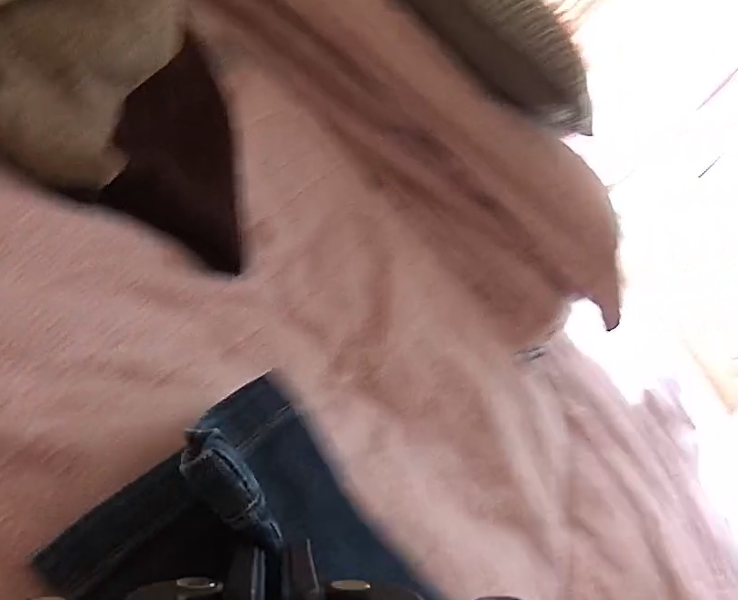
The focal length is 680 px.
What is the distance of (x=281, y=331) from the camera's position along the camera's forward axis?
14.97 inches

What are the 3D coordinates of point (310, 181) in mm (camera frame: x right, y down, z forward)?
(-46, -96, 544)

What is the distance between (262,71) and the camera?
65.4 cm

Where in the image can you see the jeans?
(233, 482)

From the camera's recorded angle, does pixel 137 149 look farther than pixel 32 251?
Yes

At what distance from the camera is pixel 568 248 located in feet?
2.196

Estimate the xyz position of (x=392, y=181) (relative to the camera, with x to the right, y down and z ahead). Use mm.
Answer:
(25, -120, 684)

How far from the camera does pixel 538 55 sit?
2.189ft

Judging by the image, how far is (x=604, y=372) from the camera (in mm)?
868

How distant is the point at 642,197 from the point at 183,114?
7.841 ft

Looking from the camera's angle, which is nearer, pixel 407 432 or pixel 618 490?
pixel 407 432

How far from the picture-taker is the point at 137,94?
0.356m

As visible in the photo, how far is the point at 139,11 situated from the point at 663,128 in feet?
5.266

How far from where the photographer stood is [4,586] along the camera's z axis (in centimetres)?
14.8

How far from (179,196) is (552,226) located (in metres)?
0.436

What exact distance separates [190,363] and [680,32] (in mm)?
1711

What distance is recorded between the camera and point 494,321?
2.122ft

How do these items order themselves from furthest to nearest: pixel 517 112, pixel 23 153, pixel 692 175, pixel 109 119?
pixel 692 175 → pixel 517 112 → pixel 109 119 → pixel 23 153
